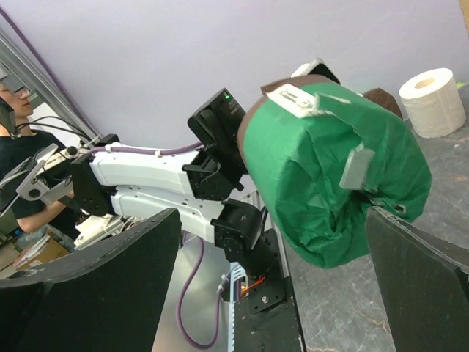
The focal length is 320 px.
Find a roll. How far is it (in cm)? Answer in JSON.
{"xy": [429, 92], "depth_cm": 59.3}
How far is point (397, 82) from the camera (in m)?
0.793
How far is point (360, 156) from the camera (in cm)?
16.5
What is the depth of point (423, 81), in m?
0.640
